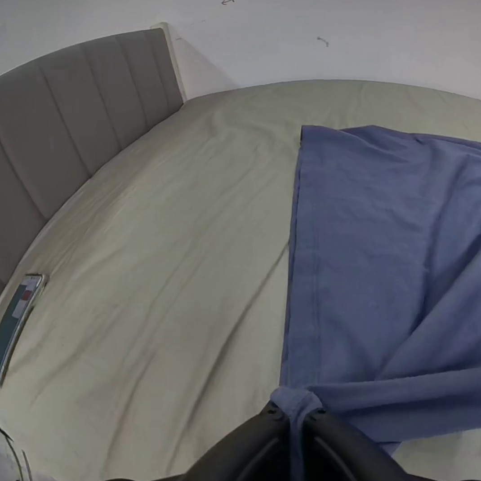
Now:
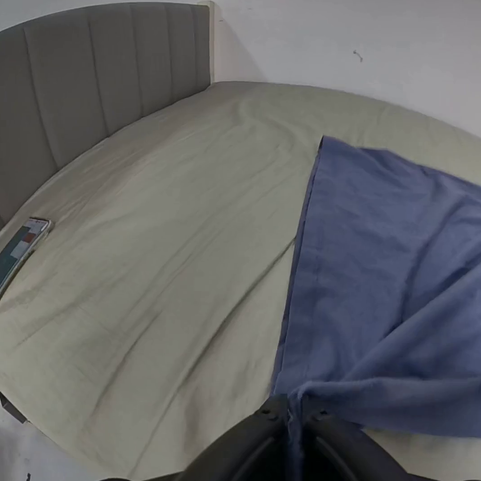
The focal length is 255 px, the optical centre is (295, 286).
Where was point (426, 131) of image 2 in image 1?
[410, 100]
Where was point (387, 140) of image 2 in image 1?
[370, 116]
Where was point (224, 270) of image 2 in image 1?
[216, 291]
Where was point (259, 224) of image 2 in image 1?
[247, 233]
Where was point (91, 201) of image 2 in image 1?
[80, 246]
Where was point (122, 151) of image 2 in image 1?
[104, 190]
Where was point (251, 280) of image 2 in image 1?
[245, 296]
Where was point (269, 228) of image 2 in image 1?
[258, 235]
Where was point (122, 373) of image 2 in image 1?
[128, 421]
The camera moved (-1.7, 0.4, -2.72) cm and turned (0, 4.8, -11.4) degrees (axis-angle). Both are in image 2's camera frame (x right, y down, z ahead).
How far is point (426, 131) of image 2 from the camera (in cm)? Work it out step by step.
In image 1: (410, 100)
Lens distortion: too large to triangulate
Depth ≈ 60.2 cm
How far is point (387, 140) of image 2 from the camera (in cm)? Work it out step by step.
In image 1: (370, 116)
Lens distortion: too large to triangulate
Depth ≈ 47.7 cm
